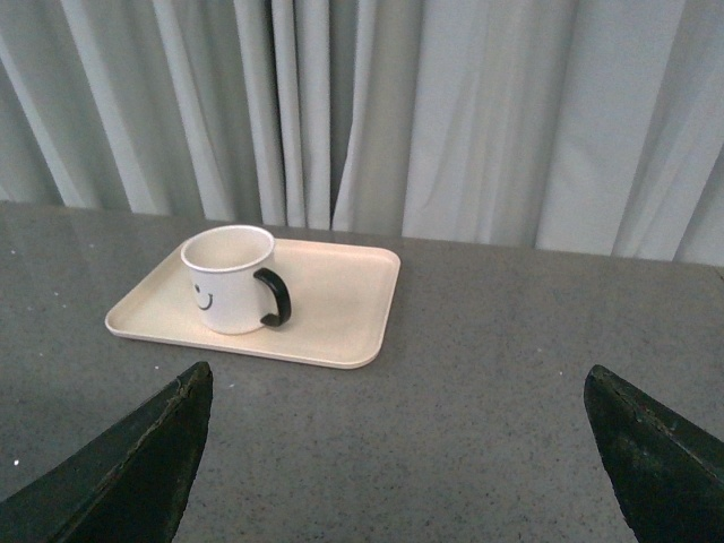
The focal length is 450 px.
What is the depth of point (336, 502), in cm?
32.6
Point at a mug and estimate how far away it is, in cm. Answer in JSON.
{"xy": [242, 296], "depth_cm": 44.6}
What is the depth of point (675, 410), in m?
0.396
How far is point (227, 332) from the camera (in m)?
0.476
